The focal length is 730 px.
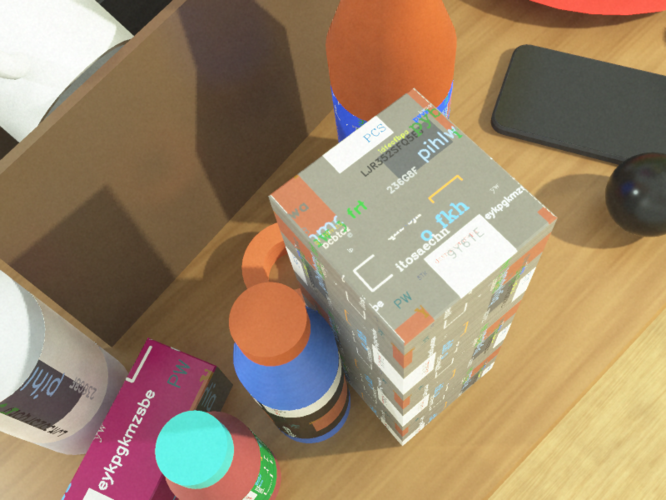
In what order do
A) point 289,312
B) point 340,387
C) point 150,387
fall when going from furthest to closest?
point 150,387 → point 340,387 → point 289,312

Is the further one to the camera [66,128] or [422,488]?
[422,488]

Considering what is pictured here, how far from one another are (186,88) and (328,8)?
109mm

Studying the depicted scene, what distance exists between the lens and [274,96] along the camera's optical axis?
1.372 feet

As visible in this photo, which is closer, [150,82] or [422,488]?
[150,82]

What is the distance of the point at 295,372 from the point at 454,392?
115 mm

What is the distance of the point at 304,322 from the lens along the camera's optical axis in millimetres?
276

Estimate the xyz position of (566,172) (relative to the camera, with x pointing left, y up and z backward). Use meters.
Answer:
(-0.145, 0.048, -0.455)

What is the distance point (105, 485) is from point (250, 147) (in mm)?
200

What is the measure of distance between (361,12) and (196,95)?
100 mm

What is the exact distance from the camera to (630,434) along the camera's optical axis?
1.233 metres

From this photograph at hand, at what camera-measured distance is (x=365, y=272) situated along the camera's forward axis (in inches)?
9.23

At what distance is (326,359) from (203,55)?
0.154 meters

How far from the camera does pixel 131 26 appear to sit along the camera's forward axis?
38.7cm

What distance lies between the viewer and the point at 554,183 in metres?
0.453

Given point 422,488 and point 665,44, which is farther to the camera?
point 665,44

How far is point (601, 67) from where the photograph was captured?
47.5 cm

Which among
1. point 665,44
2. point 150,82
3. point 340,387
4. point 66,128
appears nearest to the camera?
point 66,128

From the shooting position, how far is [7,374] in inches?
11.60

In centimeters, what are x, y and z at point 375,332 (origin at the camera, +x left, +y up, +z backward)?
(-1.4, -2.8, -25.0)

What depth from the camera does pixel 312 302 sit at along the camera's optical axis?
32.5cm

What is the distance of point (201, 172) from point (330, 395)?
147 mm

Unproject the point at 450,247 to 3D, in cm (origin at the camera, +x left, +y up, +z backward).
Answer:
(-3.8, 0.1, -23.6)
